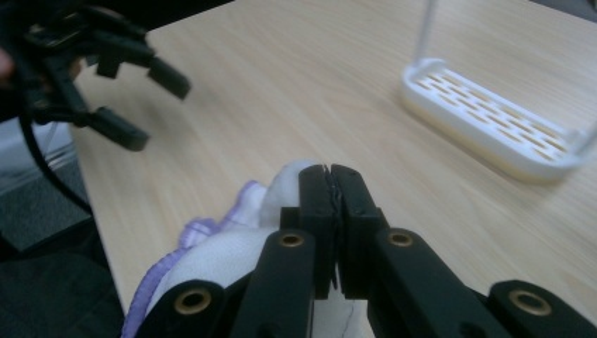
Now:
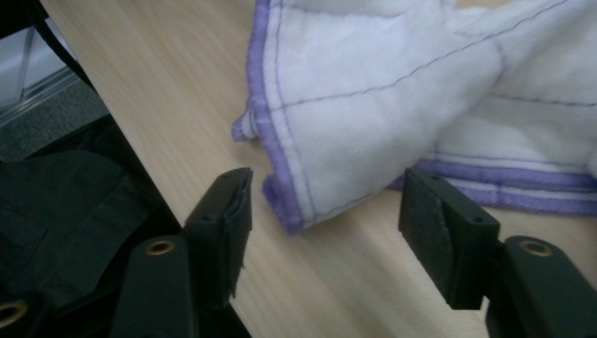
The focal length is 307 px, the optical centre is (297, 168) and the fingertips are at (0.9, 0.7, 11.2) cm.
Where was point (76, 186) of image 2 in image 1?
[71, 294]
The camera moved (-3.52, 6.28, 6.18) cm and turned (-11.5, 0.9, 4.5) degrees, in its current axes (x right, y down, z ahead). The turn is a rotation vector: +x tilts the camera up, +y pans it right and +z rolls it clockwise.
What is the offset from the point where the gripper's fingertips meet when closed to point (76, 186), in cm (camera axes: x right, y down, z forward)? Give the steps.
In image 1: (71, 294)
Lens distortion: small
Without the rotation = (71, 294) rotated by (11.5, -0.9, -4.5) degrees = (86, 244)
Shift in y = 244 - 186 = 58 px
Pixels from centre = 244 - 168 = 76 px
Depth = (focal length · move down - pixels from centre · move ahead) / shift = (307 · 6.28 - 76 · 6.18) / 58 = (1927.96 - 469.68) / 58 = 1458.28 / 58 = 25.1 cm
Right of the camera ≈ -18.2 cm
Down from the camera ≈ 1.5 cm
Offset = (right, down, depth) - fingertips = (-18.2, 1.5, 25.1) - (0.9, 0.7, 11.2) = (-19.1, 0.8, 13.9) cm
Between the fingers? no
